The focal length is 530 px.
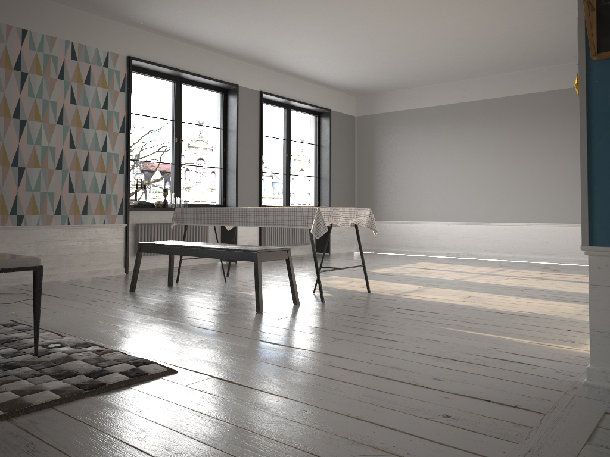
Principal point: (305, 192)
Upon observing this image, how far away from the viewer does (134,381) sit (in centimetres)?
225

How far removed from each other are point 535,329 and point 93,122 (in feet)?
16.4

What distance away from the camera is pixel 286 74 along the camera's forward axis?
8.61 m

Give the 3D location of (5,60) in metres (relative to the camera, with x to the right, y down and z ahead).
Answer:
(-3.01, -1.32, 5.29)

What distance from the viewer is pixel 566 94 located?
791 centimetres

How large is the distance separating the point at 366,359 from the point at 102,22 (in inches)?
205

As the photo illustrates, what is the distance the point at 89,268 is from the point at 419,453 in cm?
514

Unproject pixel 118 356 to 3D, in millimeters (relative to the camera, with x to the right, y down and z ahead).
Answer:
(-915, 803, 2583)

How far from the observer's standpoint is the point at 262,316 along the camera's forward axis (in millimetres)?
3730

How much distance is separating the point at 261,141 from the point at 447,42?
3.04 m

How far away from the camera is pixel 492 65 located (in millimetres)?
8015

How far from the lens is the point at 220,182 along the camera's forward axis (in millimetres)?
7806

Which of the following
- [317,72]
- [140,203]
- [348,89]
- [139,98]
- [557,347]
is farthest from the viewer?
[139,98]

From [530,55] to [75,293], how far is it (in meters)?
6.60

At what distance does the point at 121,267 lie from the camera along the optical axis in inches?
246

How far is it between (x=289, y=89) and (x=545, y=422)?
7392mm

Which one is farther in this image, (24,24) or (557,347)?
(24,24)

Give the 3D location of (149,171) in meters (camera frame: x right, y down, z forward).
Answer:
(-12.63, -1.69, 42.73)

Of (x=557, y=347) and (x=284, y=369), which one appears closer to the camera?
(x=284, y=369)

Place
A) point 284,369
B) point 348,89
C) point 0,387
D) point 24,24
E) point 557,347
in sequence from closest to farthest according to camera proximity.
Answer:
point 0,387
point 284,369
point 557,347
point 24,24
point 348,89

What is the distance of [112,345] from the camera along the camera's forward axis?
2894 mm

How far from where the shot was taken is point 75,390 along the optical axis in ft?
6.90

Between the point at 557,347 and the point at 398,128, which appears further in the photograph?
the point at 398,128
